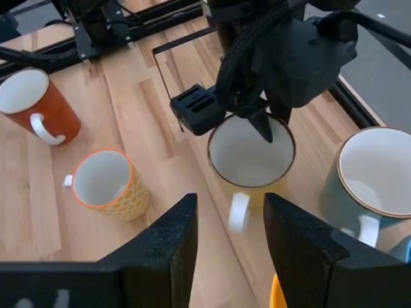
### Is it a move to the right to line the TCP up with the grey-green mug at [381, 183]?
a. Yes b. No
a

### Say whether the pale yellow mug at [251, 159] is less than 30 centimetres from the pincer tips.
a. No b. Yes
b

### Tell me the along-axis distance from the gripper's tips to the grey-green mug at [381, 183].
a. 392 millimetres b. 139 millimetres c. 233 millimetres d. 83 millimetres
b

